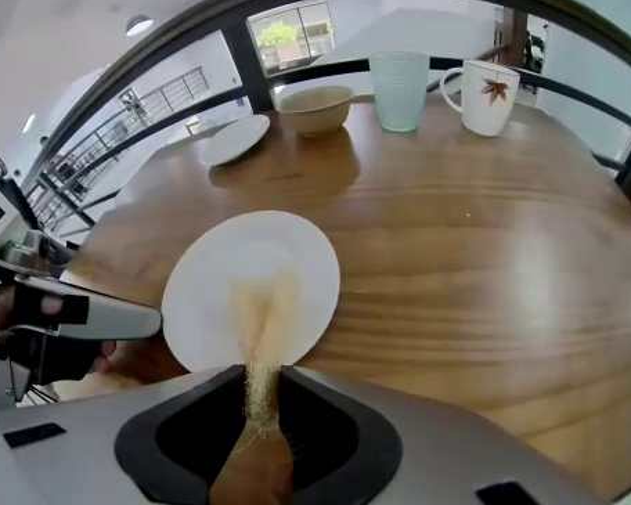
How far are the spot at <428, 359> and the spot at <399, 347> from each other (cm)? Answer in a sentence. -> A string stretched from the spot at <428, 359> to the spot at <399, 347> would measure 2.0 cm.
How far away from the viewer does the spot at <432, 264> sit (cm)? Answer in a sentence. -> The spot at <432, 264> appears at a camera distance of 15.6 cm.
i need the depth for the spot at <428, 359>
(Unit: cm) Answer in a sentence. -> The camera is separated from the spot at <428, 359> by 11.8 cm.
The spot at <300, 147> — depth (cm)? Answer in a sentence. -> Relative to the camera, the spot at <300, 147> sits at a depth of 28.7 cm.
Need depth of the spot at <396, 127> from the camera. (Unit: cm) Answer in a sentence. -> The range from the camera to the spot at <396, 127> is 27.6 cm.
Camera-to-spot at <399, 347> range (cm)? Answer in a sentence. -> From the lens, the spot at <399, 347> is about 12.5 cm away.
